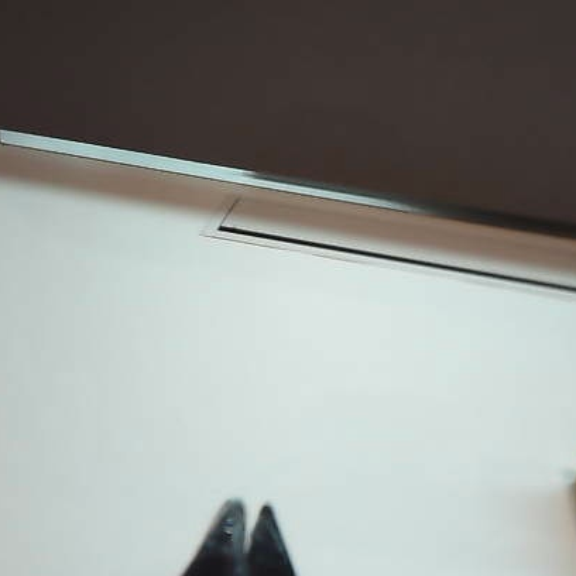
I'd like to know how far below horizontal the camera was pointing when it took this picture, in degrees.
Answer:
About 29°
